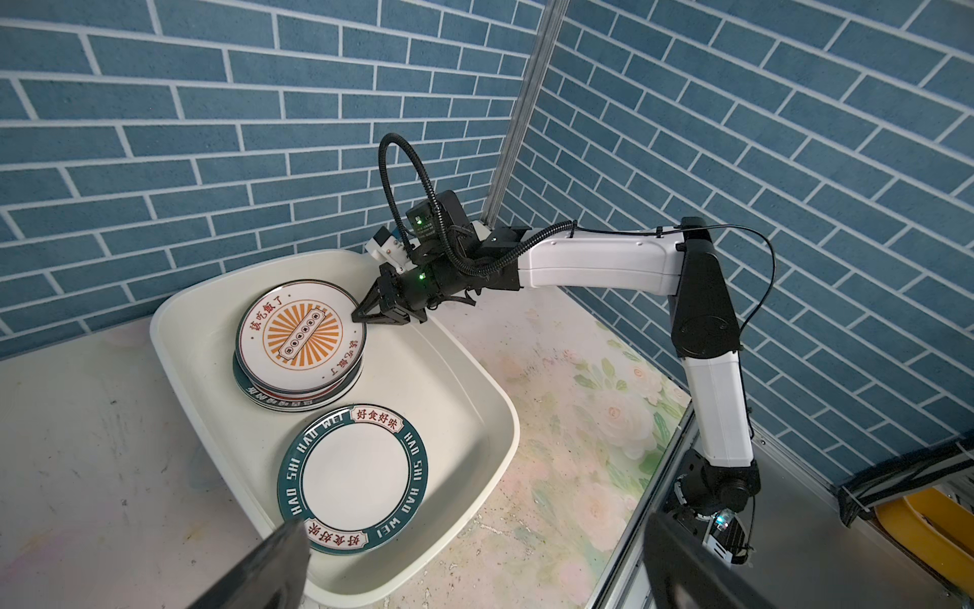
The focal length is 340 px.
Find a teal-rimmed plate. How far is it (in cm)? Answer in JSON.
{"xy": [353, 482], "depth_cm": 43.9}
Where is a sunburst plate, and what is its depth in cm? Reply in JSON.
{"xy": [301, 338], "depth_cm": 52.5}
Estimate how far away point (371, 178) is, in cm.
67.9
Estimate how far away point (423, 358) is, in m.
0.581
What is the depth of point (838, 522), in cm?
66.8
